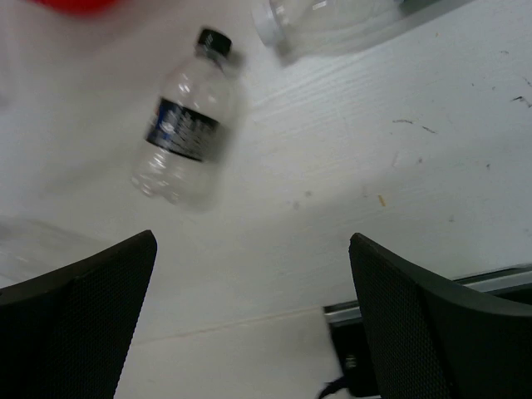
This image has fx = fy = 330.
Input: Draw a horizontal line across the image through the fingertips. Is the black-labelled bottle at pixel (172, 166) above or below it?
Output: above
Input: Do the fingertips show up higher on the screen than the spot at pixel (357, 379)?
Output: yes
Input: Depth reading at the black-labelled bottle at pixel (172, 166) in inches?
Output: 11.1
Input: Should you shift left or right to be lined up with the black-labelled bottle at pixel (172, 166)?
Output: left
